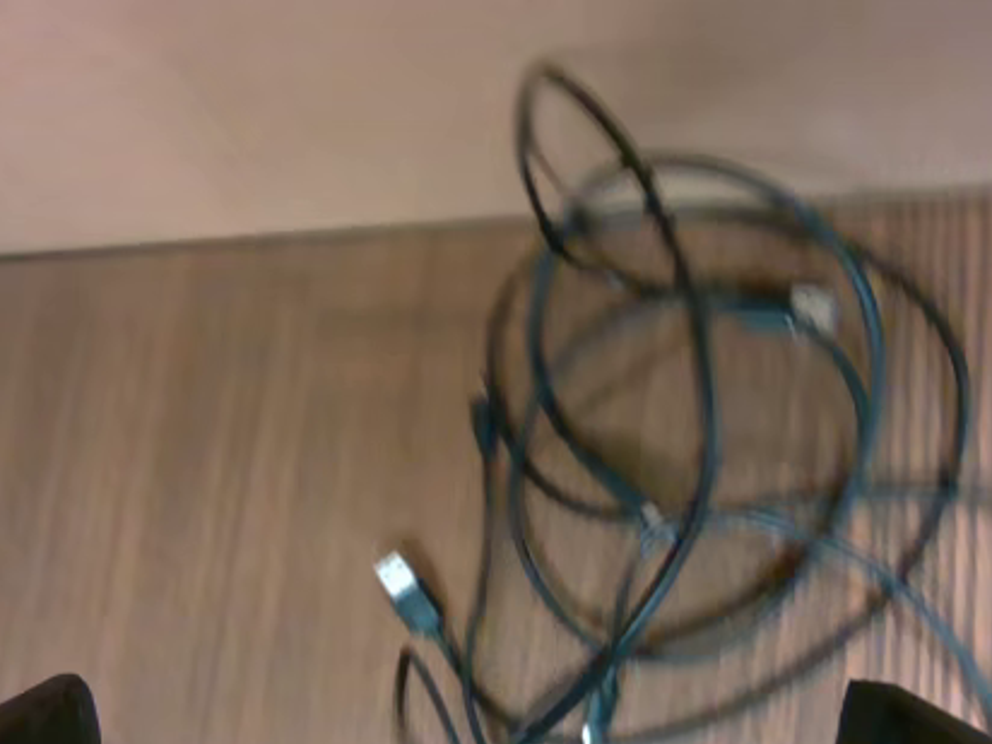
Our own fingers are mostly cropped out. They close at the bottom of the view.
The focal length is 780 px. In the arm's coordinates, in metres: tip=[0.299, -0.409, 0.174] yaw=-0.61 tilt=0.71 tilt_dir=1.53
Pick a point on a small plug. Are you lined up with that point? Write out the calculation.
Small plug: pixel (415, 603)
Going straight down, the gripper lands at: (711, 615)
Offset right in the image ≈ -0.111 m
Offset up in the image ≈ 0.000 m
Image right, in the arm's axes = (cos(yaw), sin(yaw)) = (cos(-0.61), sin(-0.61)) = (0.820, -0.573)
Image up, in the arm's axes = (-sin(yaw), cos(yaw)) = (0.573, 0.820)
Move = offset right × image right + offset up × image up = -0.111 × (0.820, -0.573) + 0.000 × (0.573, 0.820) = (-0.091, 0.064) m
New position = tip + move = (0.299, -0.409) + (-0.091, 0.064) = (0.208, -0.345) m
Length of the move = √((-0.091)² + 0.064²) = 0.111 m
Lined up (within 0.02 m)? 0.111 ≥ 0.02, so no
